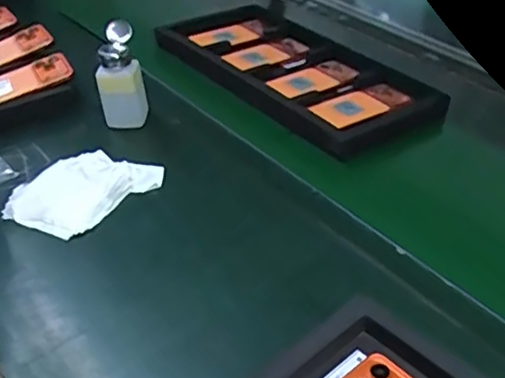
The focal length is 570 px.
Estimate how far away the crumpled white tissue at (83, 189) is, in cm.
68.1
